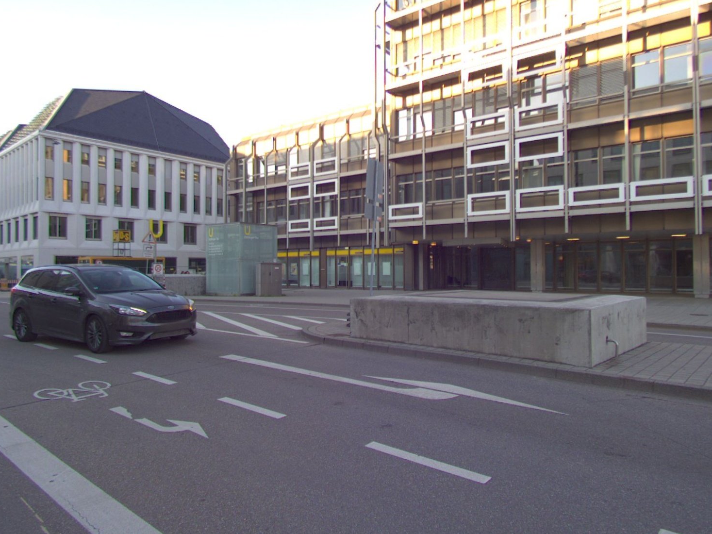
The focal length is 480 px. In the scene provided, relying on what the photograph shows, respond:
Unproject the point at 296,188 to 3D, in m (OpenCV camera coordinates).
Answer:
(-4.52, -5.84, 36.66)

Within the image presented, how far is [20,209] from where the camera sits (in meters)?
42.6

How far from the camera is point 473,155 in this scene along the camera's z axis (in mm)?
26926

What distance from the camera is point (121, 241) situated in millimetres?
38952

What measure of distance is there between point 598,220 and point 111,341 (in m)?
22.2

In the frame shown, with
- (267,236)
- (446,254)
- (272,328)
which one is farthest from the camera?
(446,254)

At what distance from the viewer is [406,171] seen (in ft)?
96.4

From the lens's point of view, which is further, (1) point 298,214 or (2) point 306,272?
(1) point 298,214

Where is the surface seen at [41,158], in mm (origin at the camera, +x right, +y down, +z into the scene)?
(-26351, -8789, 39428)

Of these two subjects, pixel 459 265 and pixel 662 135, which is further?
pixel 459 265

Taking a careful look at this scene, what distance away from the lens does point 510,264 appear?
3619 centimetres

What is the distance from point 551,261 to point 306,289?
1799 cm

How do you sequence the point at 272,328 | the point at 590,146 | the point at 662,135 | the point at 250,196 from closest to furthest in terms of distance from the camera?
the point at 272,328 < the point at 662,135 < the point at 590,146 < the point at 250,196

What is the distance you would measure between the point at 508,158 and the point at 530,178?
2.89m

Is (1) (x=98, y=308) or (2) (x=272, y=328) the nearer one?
(1) (x=98, y=308)

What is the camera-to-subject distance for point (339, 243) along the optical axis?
34303mm

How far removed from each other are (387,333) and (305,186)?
2925cm

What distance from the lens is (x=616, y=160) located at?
26.4 m

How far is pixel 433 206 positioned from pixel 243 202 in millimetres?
18281

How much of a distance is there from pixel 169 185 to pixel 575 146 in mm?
38583

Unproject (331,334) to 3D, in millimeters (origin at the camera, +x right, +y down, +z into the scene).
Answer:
(-467, 1219, 8993)

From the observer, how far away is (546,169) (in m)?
24.9

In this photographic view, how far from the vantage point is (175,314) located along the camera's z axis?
8534mm
